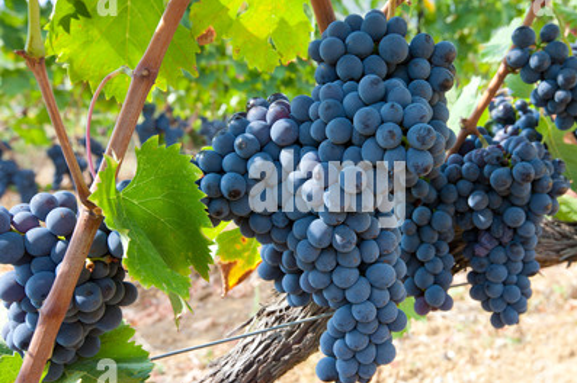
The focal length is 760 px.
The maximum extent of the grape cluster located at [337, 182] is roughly 8.7 inches.
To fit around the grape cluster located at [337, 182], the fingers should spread 5.3 inches.
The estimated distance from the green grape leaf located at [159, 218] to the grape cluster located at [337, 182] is 4.4 inches.
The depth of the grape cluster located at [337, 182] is 17.6 inches.
